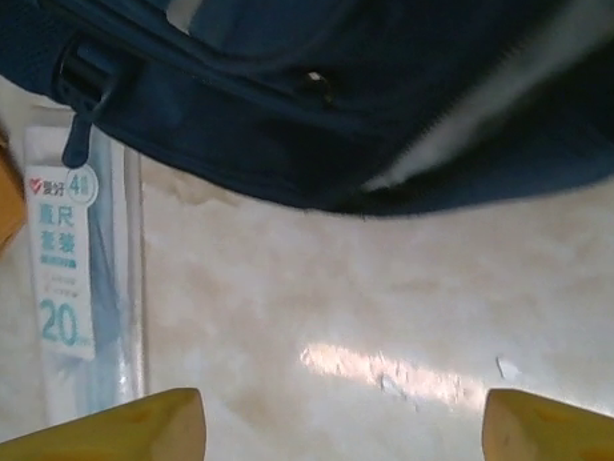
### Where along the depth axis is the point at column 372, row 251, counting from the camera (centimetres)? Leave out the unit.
21.6

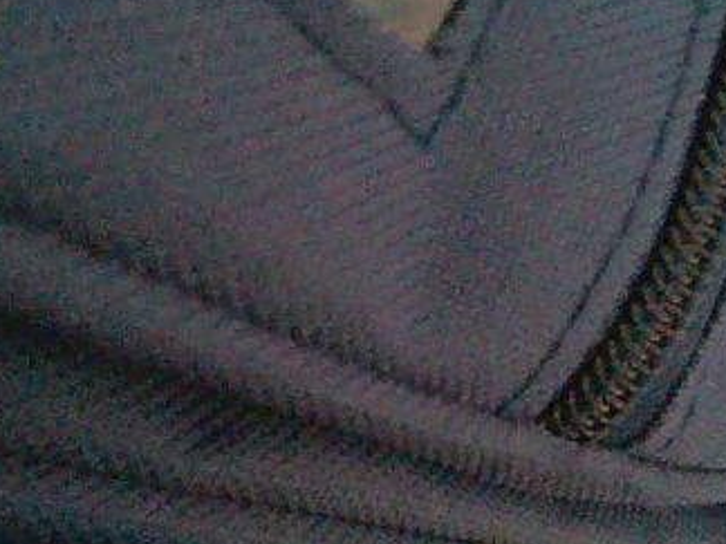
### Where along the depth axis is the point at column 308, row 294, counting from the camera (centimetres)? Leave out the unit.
6.3

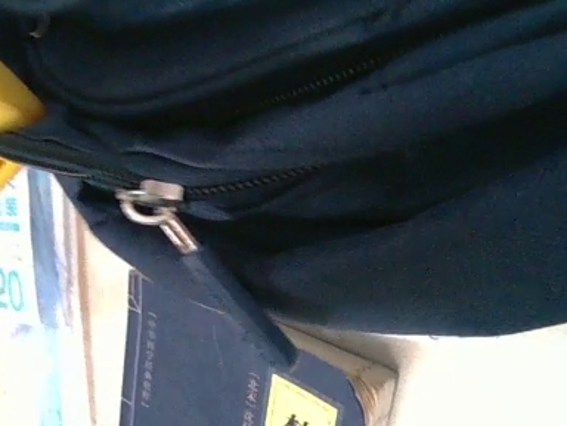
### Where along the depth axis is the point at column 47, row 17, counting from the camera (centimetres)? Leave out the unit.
18.0

